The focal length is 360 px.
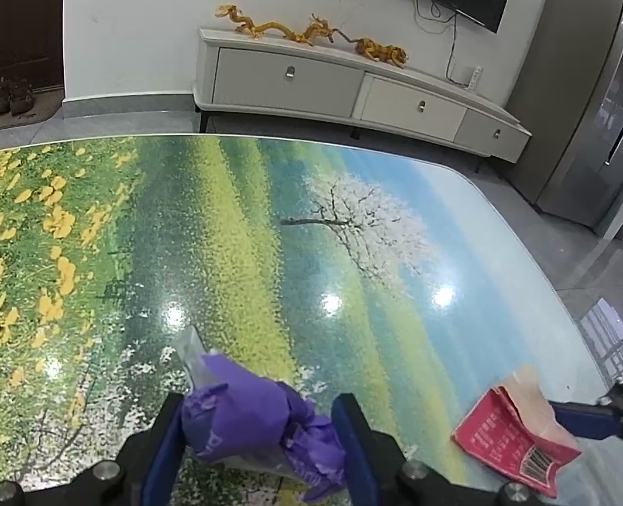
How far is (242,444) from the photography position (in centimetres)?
8.6

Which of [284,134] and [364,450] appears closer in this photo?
[364,450]

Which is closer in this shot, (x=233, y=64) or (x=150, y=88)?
(x=233, y=64)

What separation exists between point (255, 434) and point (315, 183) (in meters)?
0.224

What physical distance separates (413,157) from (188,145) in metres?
1.587

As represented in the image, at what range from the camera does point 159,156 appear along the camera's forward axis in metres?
0.265

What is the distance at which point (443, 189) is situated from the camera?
35.1 cm

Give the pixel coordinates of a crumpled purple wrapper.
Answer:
(255, 423)

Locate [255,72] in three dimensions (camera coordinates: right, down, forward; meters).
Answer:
(-0.185, -0.684, 1.220)

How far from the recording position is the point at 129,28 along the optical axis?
45.61 inches

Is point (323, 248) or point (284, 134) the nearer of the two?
point (323, 248)

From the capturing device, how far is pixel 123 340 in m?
0.144

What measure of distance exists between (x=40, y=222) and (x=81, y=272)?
6.1cm

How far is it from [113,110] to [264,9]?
807 mm

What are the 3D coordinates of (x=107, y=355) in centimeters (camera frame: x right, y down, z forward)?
(-9.0, 4.4, 13.6)

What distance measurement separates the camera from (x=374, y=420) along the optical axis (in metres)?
0.149

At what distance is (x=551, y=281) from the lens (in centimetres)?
131.5

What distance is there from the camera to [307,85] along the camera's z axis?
1.326m
